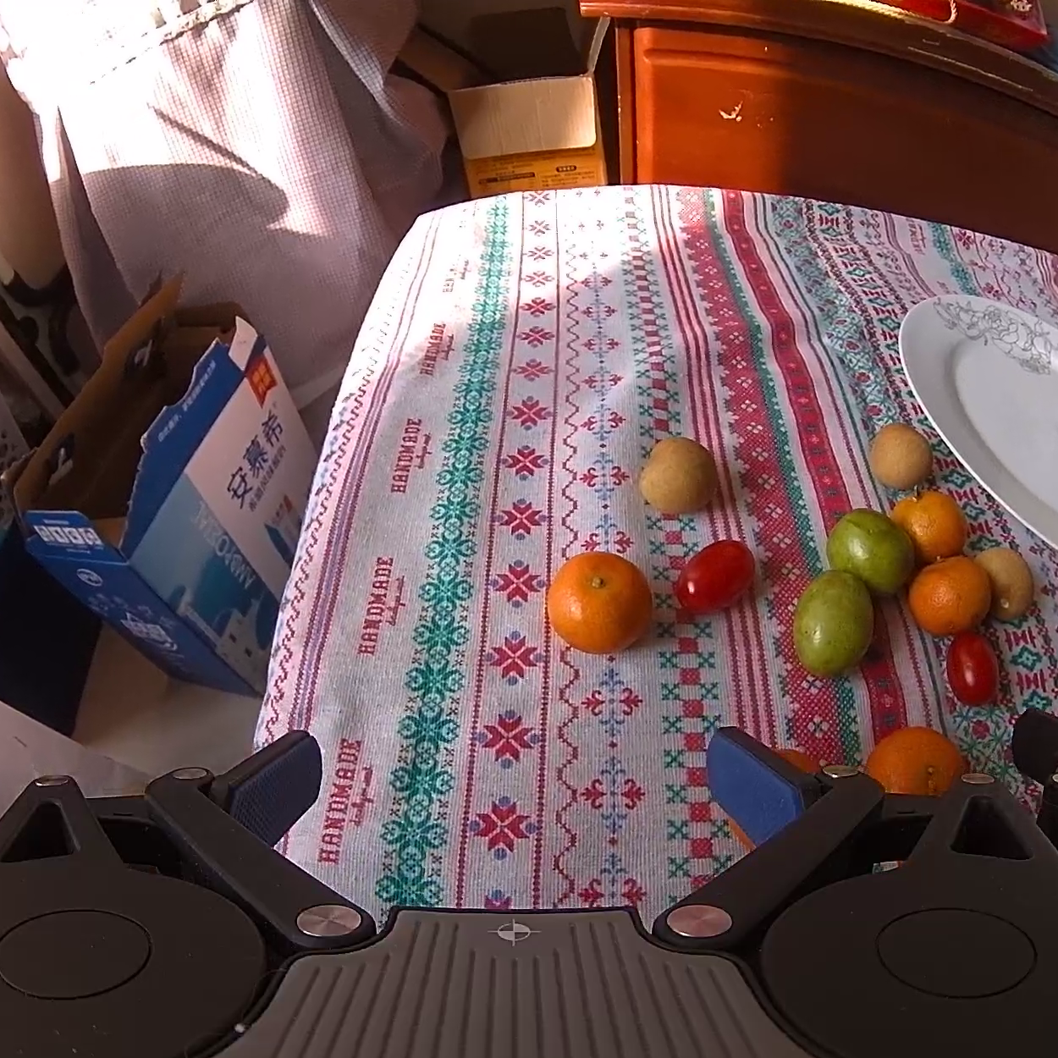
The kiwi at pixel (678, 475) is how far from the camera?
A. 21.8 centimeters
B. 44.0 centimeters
A. 21.8 centimeters
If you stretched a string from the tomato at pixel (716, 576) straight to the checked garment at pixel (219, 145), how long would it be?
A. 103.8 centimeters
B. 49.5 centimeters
B. 49.5 centimeters
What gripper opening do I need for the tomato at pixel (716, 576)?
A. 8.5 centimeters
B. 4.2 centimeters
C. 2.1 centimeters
C. 2.1 centimeters
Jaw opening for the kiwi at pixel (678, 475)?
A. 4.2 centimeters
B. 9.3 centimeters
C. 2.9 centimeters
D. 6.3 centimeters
C. 2.9 centimeters
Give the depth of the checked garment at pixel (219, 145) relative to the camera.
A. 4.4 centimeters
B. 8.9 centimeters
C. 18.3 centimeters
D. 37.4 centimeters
D. 37.4 centimeters
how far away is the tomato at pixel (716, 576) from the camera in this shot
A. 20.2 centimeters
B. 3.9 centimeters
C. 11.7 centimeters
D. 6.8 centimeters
A. 20.2 centimeters
